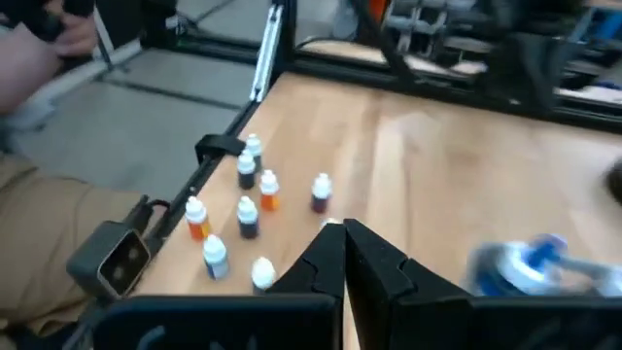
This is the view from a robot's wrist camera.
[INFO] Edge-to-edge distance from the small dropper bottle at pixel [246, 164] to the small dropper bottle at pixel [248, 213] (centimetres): 5.6 centimeters
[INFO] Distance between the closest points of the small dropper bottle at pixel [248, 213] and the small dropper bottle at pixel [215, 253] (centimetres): 3.3 centimeters
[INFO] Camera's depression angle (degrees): 44°
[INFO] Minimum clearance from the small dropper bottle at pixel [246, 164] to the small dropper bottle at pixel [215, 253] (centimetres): 9.6 centimeters
